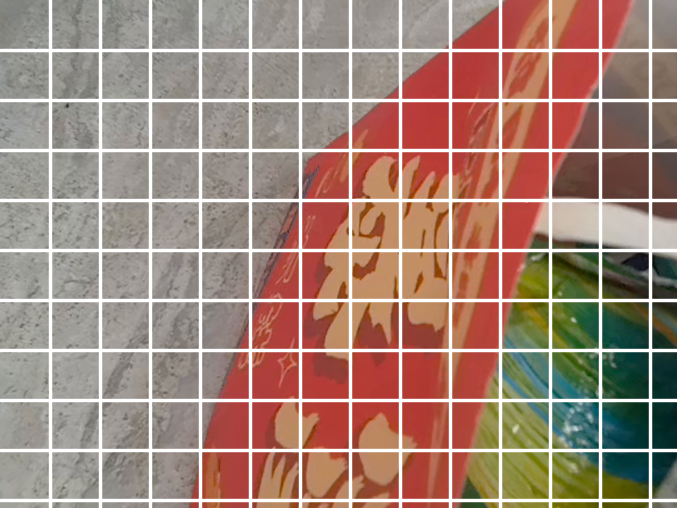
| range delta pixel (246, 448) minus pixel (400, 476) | 10.6 cm. |
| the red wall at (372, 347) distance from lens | 14.8 cm. |
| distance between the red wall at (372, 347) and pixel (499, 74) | 6.2 cm. |
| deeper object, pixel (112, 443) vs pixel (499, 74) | Pixel (112, 443). |
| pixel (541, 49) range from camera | 10.5 cm. |
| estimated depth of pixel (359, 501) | 12.7 cm. |
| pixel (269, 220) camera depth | 33.9 cm. |
